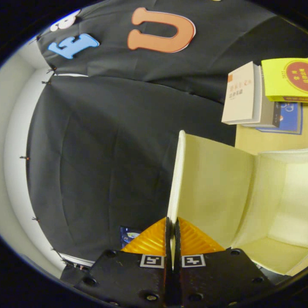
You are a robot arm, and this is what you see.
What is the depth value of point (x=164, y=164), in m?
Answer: ~0.86 m.
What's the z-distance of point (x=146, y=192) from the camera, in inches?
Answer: ~35 in.
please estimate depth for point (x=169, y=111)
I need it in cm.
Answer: ~81 cm.
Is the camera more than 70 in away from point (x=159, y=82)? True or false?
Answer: False.
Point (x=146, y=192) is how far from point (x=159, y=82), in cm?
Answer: ~83 cm.
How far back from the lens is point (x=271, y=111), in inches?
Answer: ~11 in.
